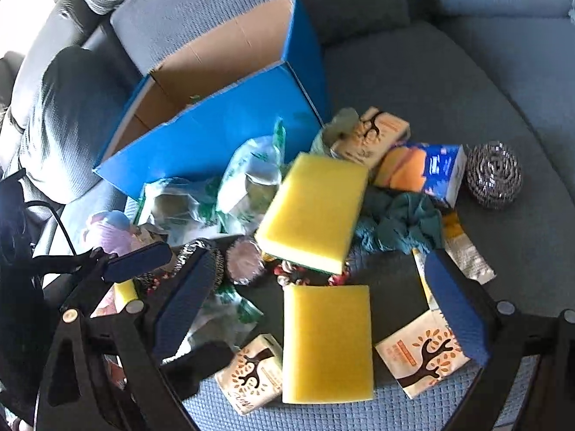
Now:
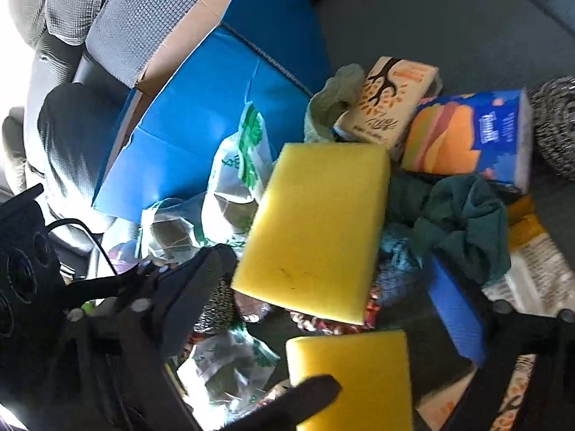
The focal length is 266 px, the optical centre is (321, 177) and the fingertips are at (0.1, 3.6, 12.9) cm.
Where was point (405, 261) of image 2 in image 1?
[370, 244]
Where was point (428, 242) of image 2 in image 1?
[389, 232]
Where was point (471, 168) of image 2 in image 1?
[419, 188]
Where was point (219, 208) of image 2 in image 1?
[243, 186]
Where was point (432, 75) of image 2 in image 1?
[405, 128]
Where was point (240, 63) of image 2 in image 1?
[286, 91]
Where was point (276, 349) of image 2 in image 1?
[260, 307]
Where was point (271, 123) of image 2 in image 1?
[289, 136]
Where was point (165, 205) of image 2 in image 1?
[175, 182]
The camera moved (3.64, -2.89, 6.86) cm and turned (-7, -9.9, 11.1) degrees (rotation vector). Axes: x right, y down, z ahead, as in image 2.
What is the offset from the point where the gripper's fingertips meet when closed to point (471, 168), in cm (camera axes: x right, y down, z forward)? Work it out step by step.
Match in image 1: (419, 188)
Lens distortion: large, but it mostly cancels out here
Corrected for the turn = (419, 188) rotated by (7, 9.9, -11.1) degrees = (473, 129)
Disparity in y = 129 - 168 = -39 px
Pixels from centre = 129 - 177 = -48 px
Depth = (focal length * move down - pixels from centre * move ahead) / disparity = (266 * (-2.89) - (-48) * 6.86) / (-39) = (-768.74 - (-329.28)) / (-39) = -439.46 / (-39) = 11.3 cm
Right of the camera ~ 7.1 cm
Down from the camera ~ -0.4 cm
Offset = (right, down, depth) - fingertips = (7.1, -0.4, 11.3) - (0.1, 3.6, 12.9) = (7.0, -4.0, -1.6) cm
Between the fingers? no
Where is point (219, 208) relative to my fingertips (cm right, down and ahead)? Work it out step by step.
Match in image 1: (243, 186)
Lens distortion: small
Corrected for the turn = (243, 186) rotated by (7, 9.9, -11.1) degrees = (291, 164)
Disparity in x = 291 - 219 = 72 px
Pixels from centre = 291 - 321 = -30 px
Depth = (focal length * move right - pixels from centre * move ahead) / disparity = (266 * 3.64 - (-30) * 6.86) / 72 = (968.24 - (-205.8)) / 72 = 1174.04 / 72 = 16.3 cm
Right of the camera ~ -6.6 cm
Down from the camera ~ 2.0 cm
Offset = (right, down, depth) - fingertips = (-6.6, 2.0, 16.3) - (0.1, 3.6, 12.9) = (-6.7, -1.6, 3.4) cm
Between the fingers? no
